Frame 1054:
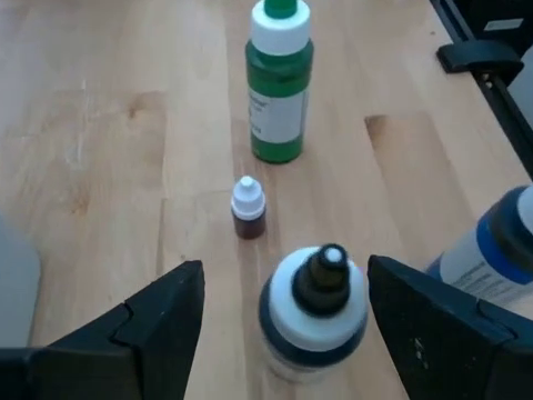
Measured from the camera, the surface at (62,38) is 313 millimetres away.
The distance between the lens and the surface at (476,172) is 230 millimetres.
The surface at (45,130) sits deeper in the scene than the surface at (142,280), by 60 millimetres.
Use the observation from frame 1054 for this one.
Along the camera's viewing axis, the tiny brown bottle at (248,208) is 181 millimetres out.
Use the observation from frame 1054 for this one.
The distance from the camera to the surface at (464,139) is 244 millimetres.
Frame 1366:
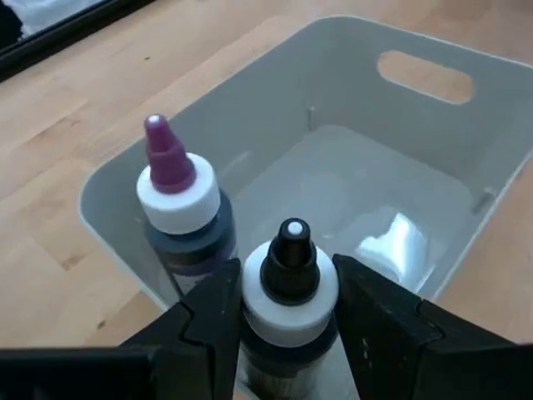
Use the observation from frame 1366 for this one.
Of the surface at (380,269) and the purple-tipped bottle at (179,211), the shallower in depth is the purple-tipped bottle at (179,211).
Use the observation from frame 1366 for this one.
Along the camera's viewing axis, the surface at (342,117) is 260 millimetres out.
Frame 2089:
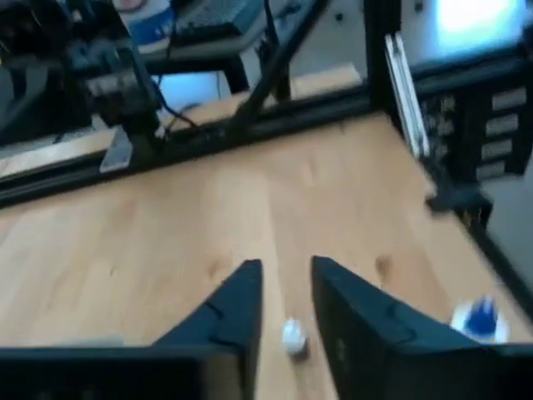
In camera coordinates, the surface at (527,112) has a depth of 532 millimetres.
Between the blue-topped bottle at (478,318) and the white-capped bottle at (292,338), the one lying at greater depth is the white-capped bottle.
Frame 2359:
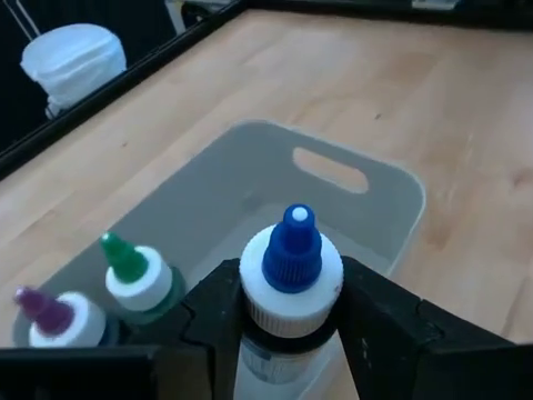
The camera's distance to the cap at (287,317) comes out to 84 millimetres.
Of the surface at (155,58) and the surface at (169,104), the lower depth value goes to the surface at (169,104).
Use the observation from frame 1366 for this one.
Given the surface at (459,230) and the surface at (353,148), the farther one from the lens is the surface at (353,148).
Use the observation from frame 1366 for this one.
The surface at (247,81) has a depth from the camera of 206 millimetres.
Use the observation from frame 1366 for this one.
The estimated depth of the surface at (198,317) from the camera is 68 millimetres.
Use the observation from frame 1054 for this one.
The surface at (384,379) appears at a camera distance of 170 millimetres.
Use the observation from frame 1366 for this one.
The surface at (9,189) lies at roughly 252 millimetres from the camera.
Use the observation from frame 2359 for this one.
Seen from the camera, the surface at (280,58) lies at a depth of 477 millimetres.
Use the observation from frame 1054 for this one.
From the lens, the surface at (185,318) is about 84 millimetres away.
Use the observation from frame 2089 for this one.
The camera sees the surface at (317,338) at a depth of 306 millimetres.
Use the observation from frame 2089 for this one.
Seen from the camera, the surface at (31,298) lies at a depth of 418 millimetres.
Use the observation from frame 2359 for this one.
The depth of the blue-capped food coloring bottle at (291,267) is 82 millimetres.
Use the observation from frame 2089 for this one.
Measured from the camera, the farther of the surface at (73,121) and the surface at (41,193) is the surface at (41,193).
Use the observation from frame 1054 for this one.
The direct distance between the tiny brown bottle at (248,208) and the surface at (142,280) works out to 73 millimetres.
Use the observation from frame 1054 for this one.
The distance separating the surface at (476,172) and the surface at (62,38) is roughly 349 millimetres.
